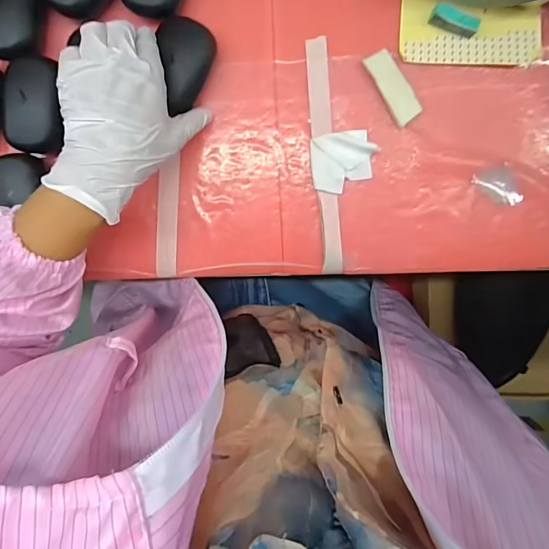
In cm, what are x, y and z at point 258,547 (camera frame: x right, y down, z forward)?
(-0.7, 9.8, 16.0)

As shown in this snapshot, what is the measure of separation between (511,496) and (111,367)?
24.3 centimetres

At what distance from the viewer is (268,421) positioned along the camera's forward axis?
0.225m

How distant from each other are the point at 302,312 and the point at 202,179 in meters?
0.158

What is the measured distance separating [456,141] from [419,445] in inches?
10.09

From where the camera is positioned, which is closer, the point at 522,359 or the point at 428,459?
the point at 428,459

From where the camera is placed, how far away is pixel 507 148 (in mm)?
348

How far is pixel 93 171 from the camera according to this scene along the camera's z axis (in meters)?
0.253

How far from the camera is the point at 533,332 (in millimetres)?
530

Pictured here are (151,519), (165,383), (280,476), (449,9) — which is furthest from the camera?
(449,9)

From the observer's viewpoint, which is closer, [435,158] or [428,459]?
[428,459]

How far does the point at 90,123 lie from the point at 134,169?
0.044 m

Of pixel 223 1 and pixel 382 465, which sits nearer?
pixel 382 465

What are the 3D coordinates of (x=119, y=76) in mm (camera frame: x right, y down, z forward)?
(-114, -145, 253)

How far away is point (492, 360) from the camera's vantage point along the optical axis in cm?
56.1

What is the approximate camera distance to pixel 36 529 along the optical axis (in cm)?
15.3

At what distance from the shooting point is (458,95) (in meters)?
0.338

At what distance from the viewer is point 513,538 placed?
0.743 ft

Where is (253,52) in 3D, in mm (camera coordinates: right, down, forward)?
(-20, -211, 330)

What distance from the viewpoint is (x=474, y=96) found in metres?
0.339

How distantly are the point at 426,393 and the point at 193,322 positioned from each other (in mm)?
170

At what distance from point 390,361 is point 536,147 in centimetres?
23.8

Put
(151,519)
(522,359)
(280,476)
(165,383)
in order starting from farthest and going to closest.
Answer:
1. (522,359)
2. (165,383)
3. (280,476)
4. (151,519)
